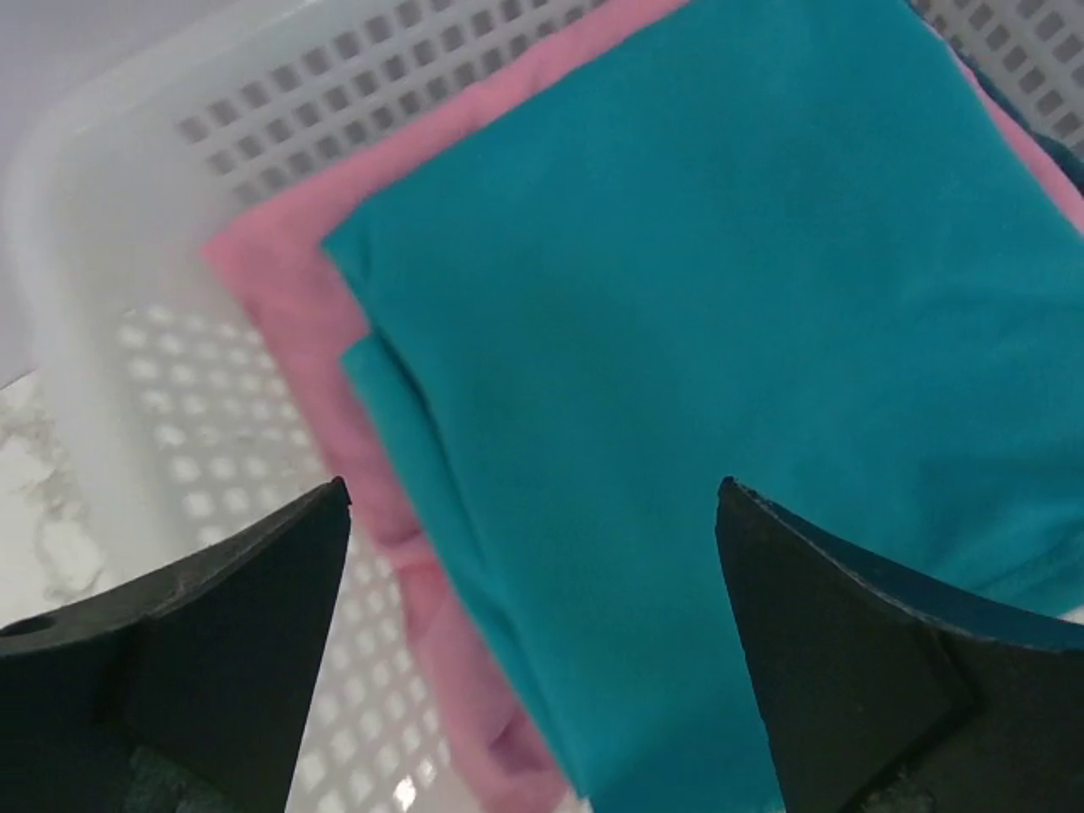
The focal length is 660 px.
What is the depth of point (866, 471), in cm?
18.6
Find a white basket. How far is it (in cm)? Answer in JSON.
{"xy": [182, 431], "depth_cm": 17.9}
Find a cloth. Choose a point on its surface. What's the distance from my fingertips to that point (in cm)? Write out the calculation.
Where the fingertips would meet: at (530, 501), depth ≈ 14.9 cm
Cloth: at (690, 278), depth ≈ 20.0 cm
Forward = object depth − fingertip depth = 20.0 − 14.9 = 5.1 cm
Right of the fingertips ≈ 4.8 cm
Down from the fingertips ≈ -6.0 cm
Total distance = √(forward² + right² + down²) = √(5.1² + 4.8² + (-6.0)²) = 9.2 cm
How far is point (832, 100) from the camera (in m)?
0.202
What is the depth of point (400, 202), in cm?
21.3
